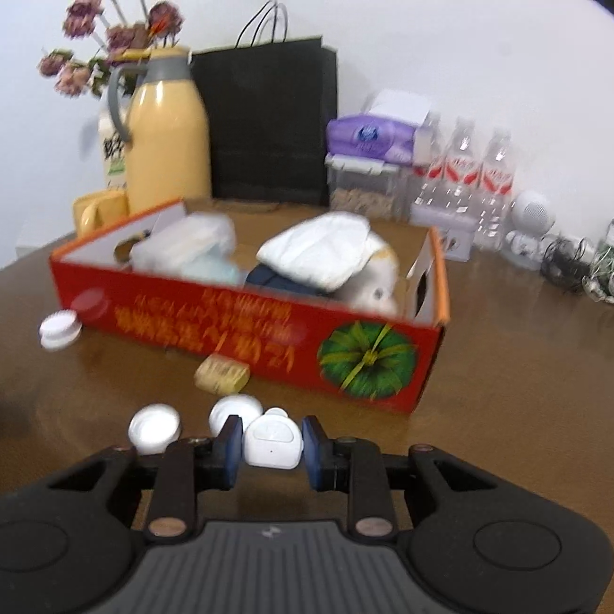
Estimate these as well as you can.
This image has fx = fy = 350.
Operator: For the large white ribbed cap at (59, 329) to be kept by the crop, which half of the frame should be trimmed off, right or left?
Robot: right
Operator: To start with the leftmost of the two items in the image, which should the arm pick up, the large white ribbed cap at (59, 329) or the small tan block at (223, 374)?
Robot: the large white ribbed cap
